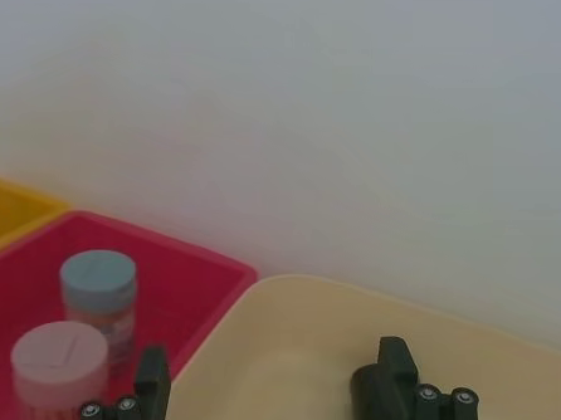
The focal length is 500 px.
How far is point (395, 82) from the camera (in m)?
0.315
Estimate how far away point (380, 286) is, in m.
0.398
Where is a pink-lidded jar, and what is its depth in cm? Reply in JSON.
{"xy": [59, 366], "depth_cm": 25.7}
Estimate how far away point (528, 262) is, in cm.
34.0
